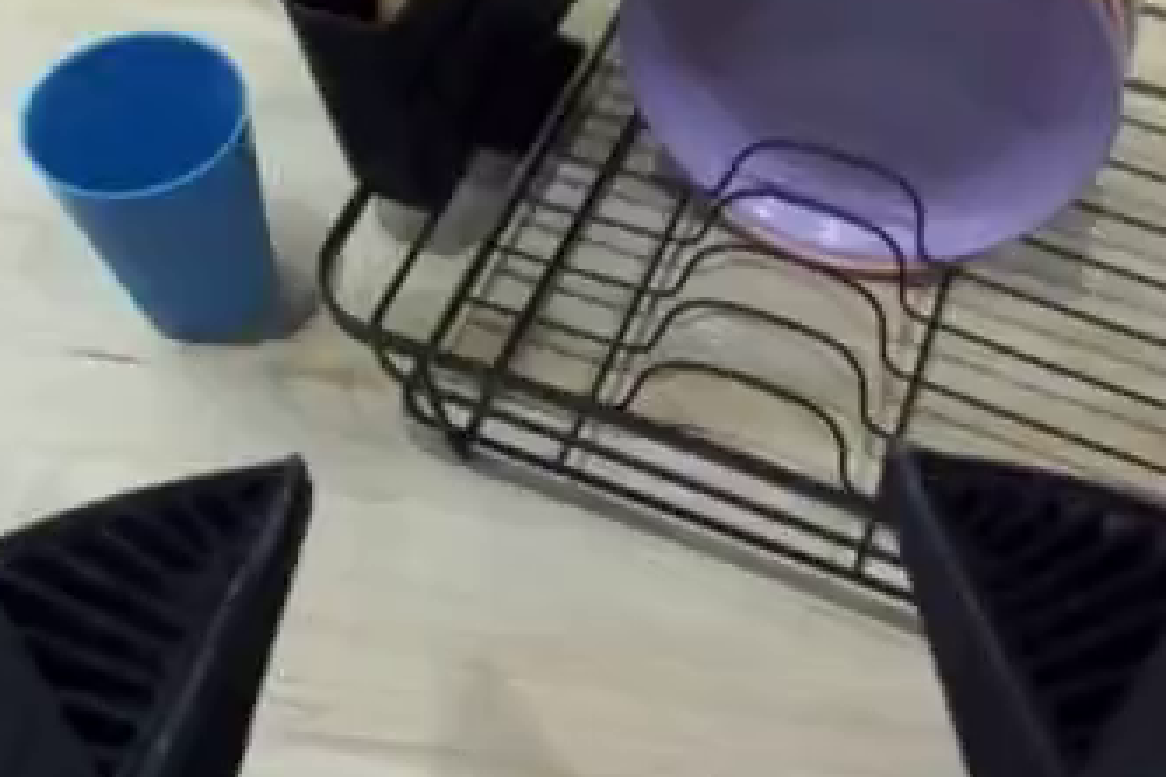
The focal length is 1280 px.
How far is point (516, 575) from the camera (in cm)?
45.2
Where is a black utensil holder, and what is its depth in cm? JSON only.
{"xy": [442, 82], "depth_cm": 45.8}
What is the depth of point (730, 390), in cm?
49.1
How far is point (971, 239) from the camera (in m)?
0.486
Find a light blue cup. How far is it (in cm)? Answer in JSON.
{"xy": [138, 120], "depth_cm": 47.8}
